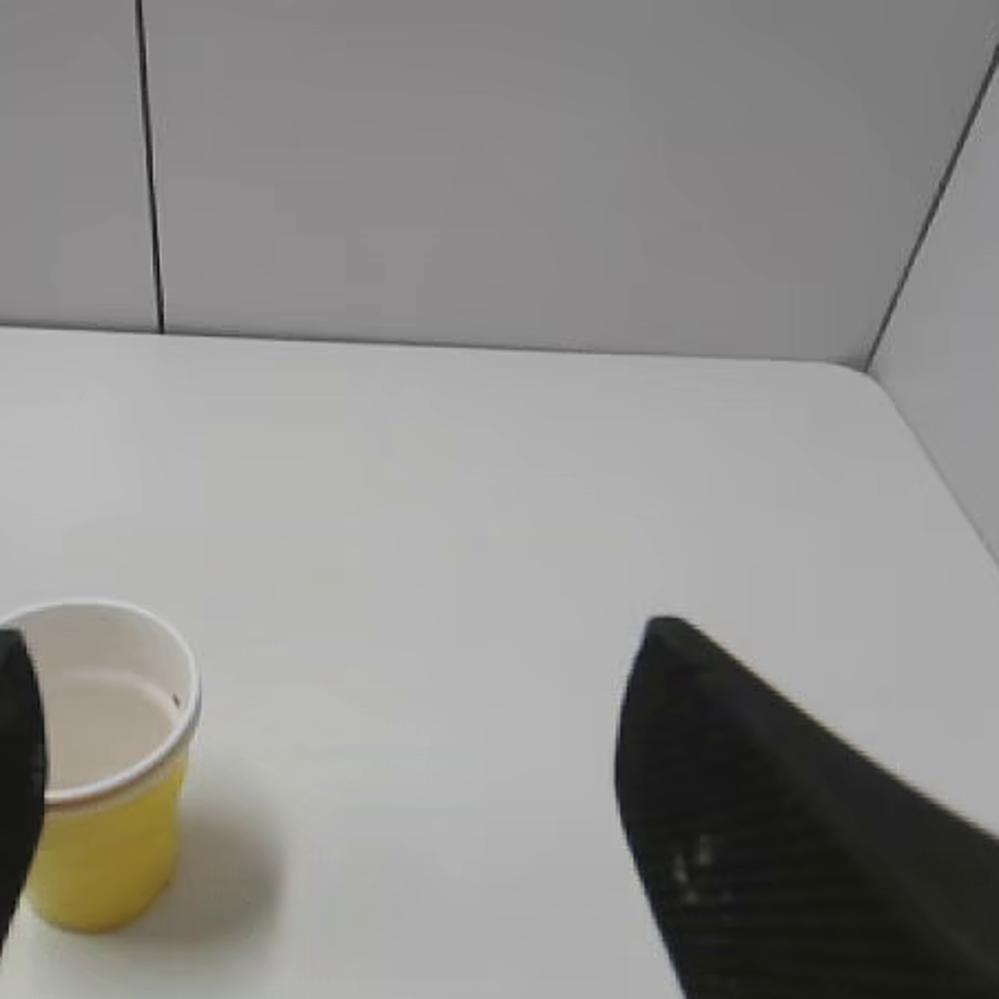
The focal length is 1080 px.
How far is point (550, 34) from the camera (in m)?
0.492
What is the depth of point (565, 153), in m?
0.527
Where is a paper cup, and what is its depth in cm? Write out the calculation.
Location: (116, 674)
Edges: (95, 604), (126, 921)
Apparent size = √((126 − 95)² + (921 − 604)²) = 319 px
Physical size ≈ 9.4 cm
Depth = focal length × physical size / apparent size = 1080 × 9.4 / 319 = 31.8 cm
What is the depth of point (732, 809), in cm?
9.6
